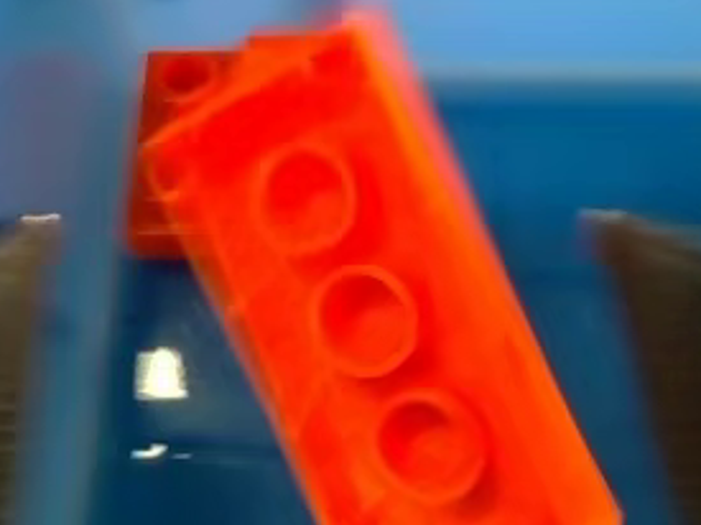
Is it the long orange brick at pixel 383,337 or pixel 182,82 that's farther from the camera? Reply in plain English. For the long orange brick at pixel 383,337 versus pixel 182,82, the deeper object is pixel 182,82.
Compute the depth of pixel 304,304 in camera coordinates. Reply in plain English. The camera sees pixel 304,304 at a depth of 11.9 centimetres.
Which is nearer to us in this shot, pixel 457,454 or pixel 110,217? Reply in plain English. For pixel 457,454 versus pixel 110,217, closer to the camera is pixel 457,454.
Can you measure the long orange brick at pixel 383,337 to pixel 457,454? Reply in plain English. The distance of the long orange brick at pixel 383,337 from pixel 457,454 is about 1.5 centimetres.
